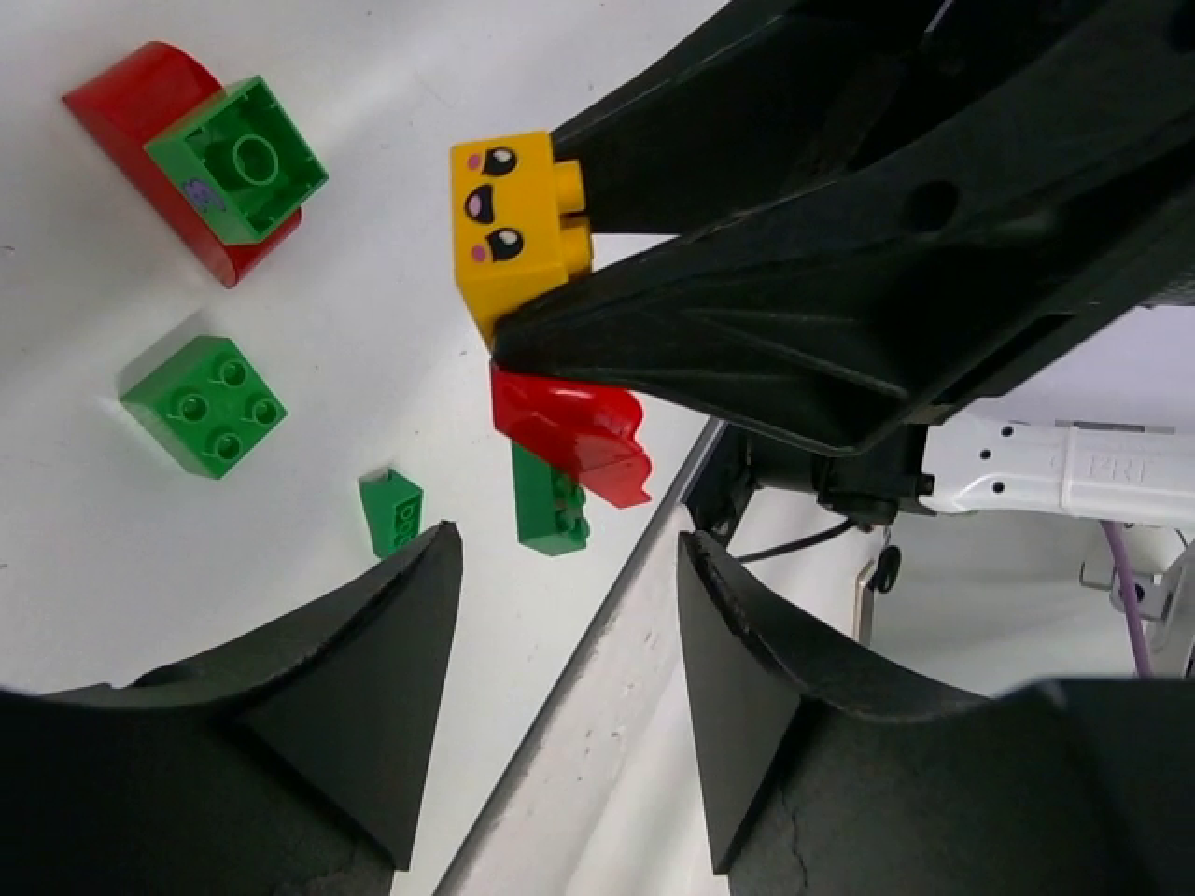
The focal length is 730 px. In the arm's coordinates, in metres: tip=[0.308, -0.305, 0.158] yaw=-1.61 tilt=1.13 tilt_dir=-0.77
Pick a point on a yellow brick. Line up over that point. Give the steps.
Yellow brick: pixel (518, 221)
Going straight down, the gripper lands at: (230, 471)
Offset right in the picture ≈ -0.014 m, after correcting for the viewing angle (in raw pixels, the point is right of the landing spot)
Offset up in the picture ≈ 0.060 m
Picture right, in the arm's axes = (cos(yaw), sin(yaw)) = (cos(-1.61), sin(-1.61)) = (-0.039, -0.999)
Picture up, in the arm's axes = (-sin(yaw), cos(yaw)) = (0.999, -0.039)
Move = offset right * picture right + offset up * picture up = -0.014 * (-0.039, -0.999) + 0.060 * (0.999, -0.039) = (0.060, 0.012) m
New position = tip + move = (0.308, -0.305) + (0.060, 0.012) = (0.368, -0.293) m
Distance to move = sqrt(0.060^2 + 0.012^2) = 0.061 m
Lined up before moving (within 0.02 m)? 0.061 >= 0.02, so no
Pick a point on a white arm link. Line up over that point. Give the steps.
White arm link: pixel (1068, 467)
Going straight down, the gripper lands at: (230, 471)
Offset right in the picture ≈ 0.389 m
Offset up in the picture ≈ -0.027 m
Picture right, in the arm's axes = (cos(yaw), sin(yaw)) = (cos(-1.61), sin(-1.61)) = (-0.039, -0.999)
Picture up, in the arm's axes = (-sin(yaw), cos(yaw)) = (0.999, -0.039)
Move = offset right * picture right + offset up * picture up = 0.389 * (-0.039, -0.999) + (-0.027) * (0.999, -0.039) = (-0.042, -0.388) m
New position = tip + move = (0.308, -0.305) + (-0.042, -0.388) = (0.266, -0.693) m
Distance to move = sqrt((-0.042)^2 + (-0.388)^2) = 0.390 m
Lined up before moving (within 0.02 m)? 0.390 >= 0.02, so no
